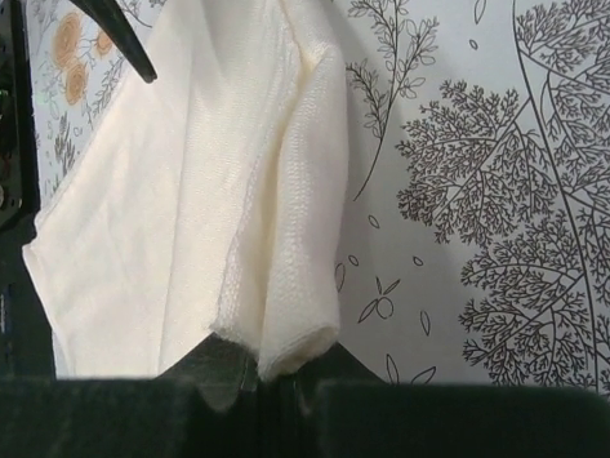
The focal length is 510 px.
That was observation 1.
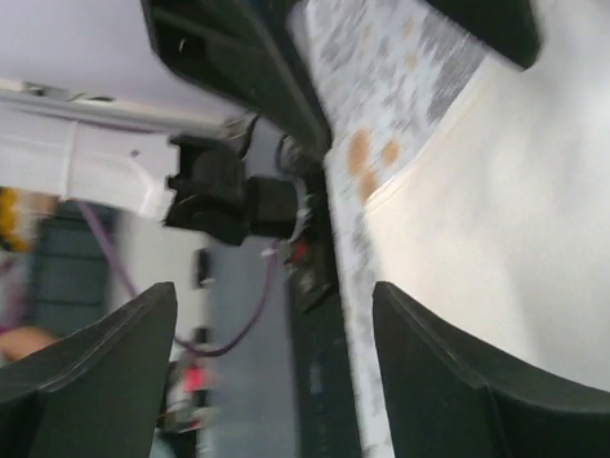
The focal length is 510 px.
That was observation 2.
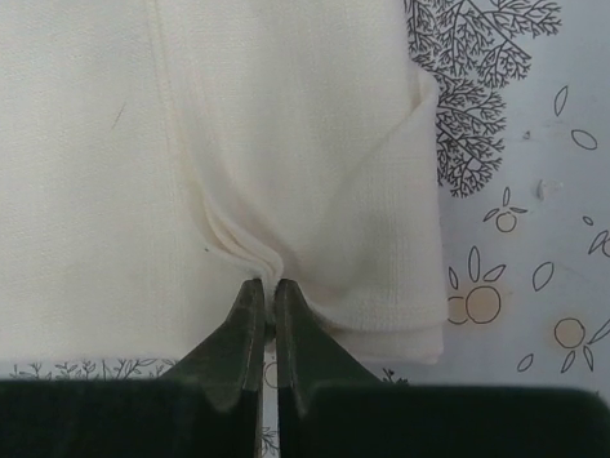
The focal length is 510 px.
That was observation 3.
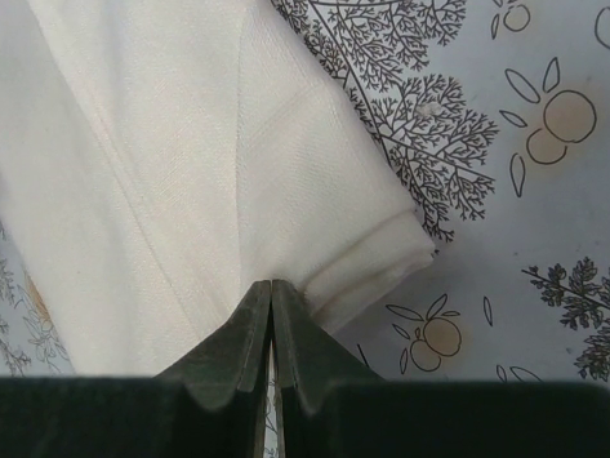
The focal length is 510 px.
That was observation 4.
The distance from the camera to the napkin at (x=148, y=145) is 17 cm.
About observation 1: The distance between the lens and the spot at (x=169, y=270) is 24 cm.
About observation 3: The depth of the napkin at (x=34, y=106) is 17 cm.
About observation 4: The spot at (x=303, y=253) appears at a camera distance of 13 cm.
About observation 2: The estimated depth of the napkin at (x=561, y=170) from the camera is 24 cm.
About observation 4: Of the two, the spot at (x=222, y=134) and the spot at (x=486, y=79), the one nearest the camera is the spot at (x=486, y=79).
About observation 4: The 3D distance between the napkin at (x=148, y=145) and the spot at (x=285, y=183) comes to 6 cm.
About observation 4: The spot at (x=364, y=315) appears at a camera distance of 14 cm.
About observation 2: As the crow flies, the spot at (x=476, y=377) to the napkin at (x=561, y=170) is 19 cm.
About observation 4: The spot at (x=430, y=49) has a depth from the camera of 12 cm.
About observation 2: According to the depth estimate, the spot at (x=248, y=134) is 77 cm from the camera.
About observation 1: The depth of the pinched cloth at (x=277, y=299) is 11 cm.
